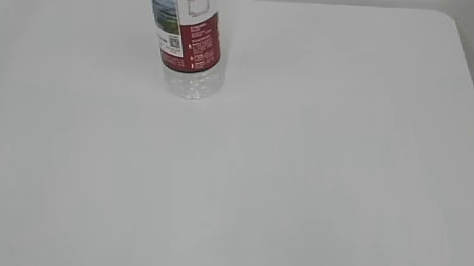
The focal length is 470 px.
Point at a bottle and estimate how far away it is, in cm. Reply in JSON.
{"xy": [184, 9], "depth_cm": 41.5}
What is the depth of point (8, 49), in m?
0.539
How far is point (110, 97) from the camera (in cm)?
49.2
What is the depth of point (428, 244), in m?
0.389
